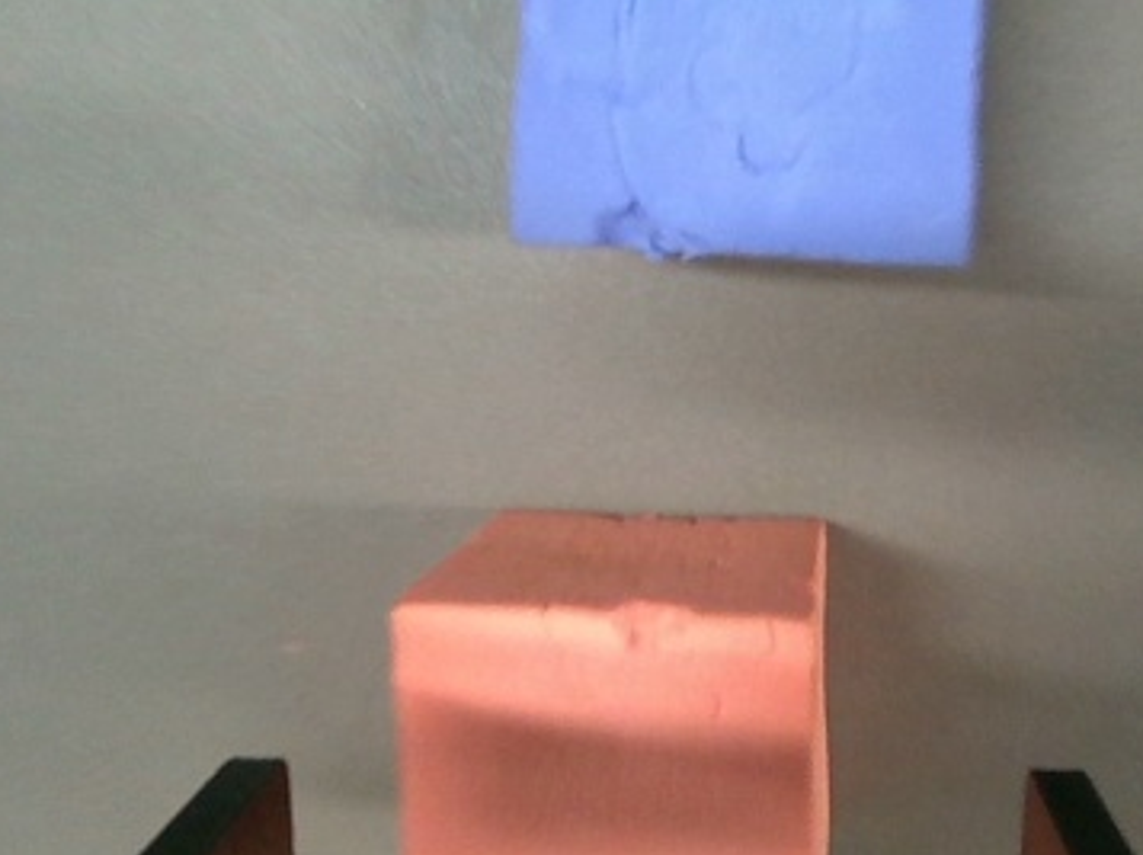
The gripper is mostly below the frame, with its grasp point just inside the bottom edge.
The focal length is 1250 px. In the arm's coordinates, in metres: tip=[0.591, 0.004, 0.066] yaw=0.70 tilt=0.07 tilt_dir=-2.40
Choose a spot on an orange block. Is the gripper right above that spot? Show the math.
Orange block: at (616, 760)
Going straight down, the gripper lands at: (669, 803)
Error right in the picture ≈ -0.007 m
Error up in the picture ≈ 0.006 m
Picture right, in the arm's axes = (cos(yaw), sin(yaw)) = (cos(0.70), sin(0.70)) = (0.765, 0.644)
Picture up, in the arm's axes = (-sin(yaw), cos(yaw)) = (-0.644, 0.765)
Move = error right × picture right + error up × picture up = -0.007 × (0.765, 0.644) + 0.006 × (-0.644, 0.765) = (-0.009, 0.000) m
Goal = tip + move = (0.591, 0.004) + (-0.009, 0.000) = (0.582, 0.004) m
Length of the move = √((-0.009)² + 0.000²) = 0.009 m
Lined up (within 0.02 m)? 0.009 < 0.02, so yes
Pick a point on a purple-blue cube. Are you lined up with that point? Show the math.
Purple-blue cube: at (753, 20)
Going straight down, the gripper lands at: (669, 803)
Error right in the picture ≈ 0.014 m
Error up in the picture ≈ 0.107 m
Picture right, in the arm's axes = (cos(yaw), sin(yaw)) = (cos(0.70), sin(0.70)) = (0.765, 0.644)
Picture up, in the arm's axes = (-sin(yaw), cos(yaw)) = (-0.644, 0.765)
Move = error right × picture right + error up × picture up = 0.014 × (0.765, 0.644) + 0.107 × (-0.644, 0.765) = (-0.058, 0.091) m
Goal = tip + move = (0.591, 0.004) + (-0.058, 0.091) = (0.533, 0.095) m
Length of the move = √((-0.058)² + 0.091²) = 0.108 m
Lined up (within 0.02 m)? 0.108 ≥ 0.02, so no
